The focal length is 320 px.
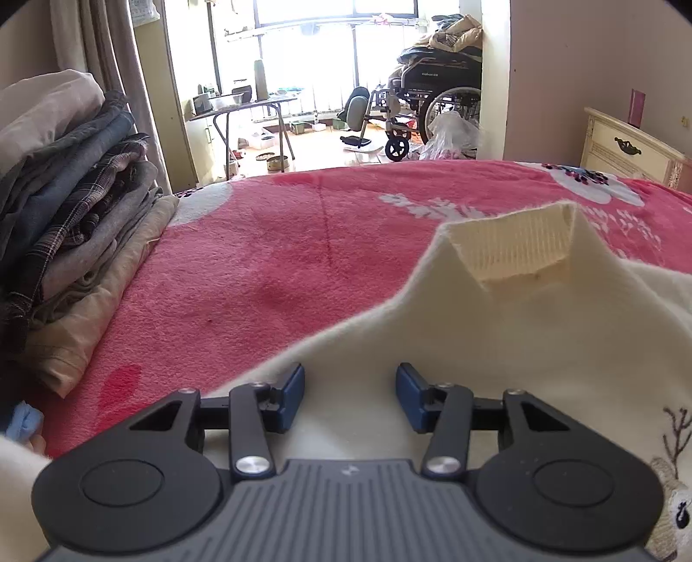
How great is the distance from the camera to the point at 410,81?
1.459m

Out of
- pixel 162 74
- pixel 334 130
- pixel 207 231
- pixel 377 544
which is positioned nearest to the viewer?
pixel 377 544

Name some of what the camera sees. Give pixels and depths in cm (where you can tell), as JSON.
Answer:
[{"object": "cream sweater", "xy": [497, 346], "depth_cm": 15.5}, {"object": "wheelchair", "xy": [433, 108], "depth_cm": 146.3}, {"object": "cream nightstand", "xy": [626, 149]}, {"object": "pink bed blanket", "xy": [267, 268], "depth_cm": 23.7}, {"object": "ribbed turtleneck collar", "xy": [514, 251]}]

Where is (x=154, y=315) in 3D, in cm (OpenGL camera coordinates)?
(-14.0, -1.4, -20.5)

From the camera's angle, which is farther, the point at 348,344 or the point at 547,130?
the point at 547,130

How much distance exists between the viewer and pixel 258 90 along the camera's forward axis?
4.731 ft

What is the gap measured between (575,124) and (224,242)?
1.537 metres

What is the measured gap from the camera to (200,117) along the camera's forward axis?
1385 mm

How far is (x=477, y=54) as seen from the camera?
1.196 metres

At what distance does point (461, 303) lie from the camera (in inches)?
6.27

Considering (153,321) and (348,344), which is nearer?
(348,344)

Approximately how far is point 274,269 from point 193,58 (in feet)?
6.496

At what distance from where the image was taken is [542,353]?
0.152 metres

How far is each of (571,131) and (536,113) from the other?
0.194m

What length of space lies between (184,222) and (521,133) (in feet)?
4.598

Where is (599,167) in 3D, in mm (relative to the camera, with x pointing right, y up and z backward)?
(1045, 536, -957)

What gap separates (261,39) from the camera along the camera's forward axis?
2.133 meters

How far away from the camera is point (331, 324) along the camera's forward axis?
0.195 metres
